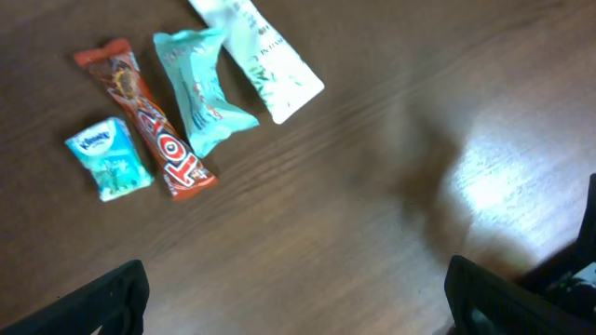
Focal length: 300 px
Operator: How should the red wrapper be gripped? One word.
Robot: Gently
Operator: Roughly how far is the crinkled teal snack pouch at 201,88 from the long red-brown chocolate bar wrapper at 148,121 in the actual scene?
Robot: ~0.072 m
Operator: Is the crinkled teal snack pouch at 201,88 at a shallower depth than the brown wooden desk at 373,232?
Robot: yes
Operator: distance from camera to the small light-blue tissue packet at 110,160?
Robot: ~0.298 m
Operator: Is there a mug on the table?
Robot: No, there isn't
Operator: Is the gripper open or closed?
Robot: Open
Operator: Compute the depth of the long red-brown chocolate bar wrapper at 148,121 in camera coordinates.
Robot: ~0.304 m
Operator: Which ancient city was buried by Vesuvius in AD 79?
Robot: Pompeii
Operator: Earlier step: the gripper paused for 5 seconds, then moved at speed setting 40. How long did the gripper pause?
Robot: The gripper paused for 5 seconds.
